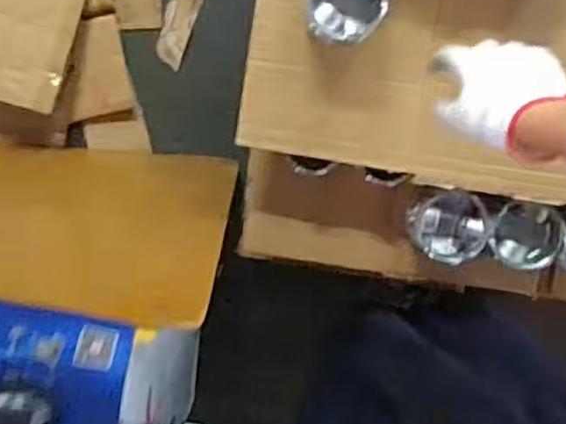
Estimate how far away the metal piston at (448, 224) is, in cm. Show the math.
Opposite edges: (406, 229), (491, 229)
Actual size: about 11.4 cm
Size in pixels = 491 - 406 = 85 px
Focal length: about 680 px
Depth = focal length * actual size / size in pixels = 680 * 11.4 / 85 = 91.2 cm
